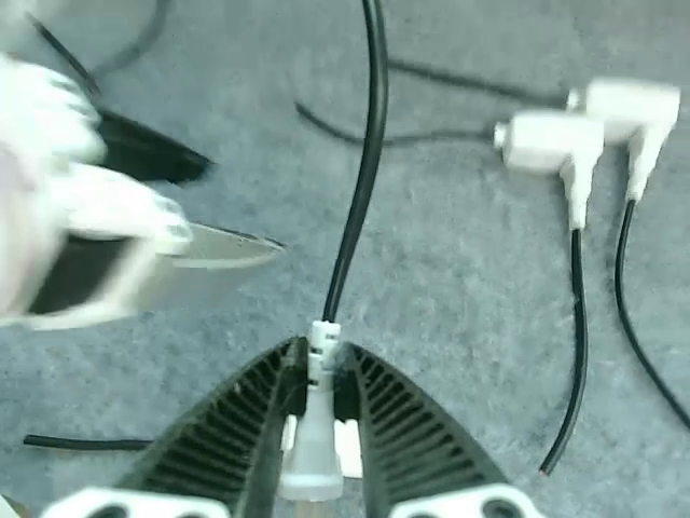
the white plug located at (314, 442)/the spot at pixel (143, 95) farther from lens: The spot at pixel (143, 95).
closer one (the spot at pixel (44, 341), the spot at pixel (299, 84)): The spot at pixel (44, 341).
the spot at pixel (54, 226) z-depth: 11.0 centimeters.
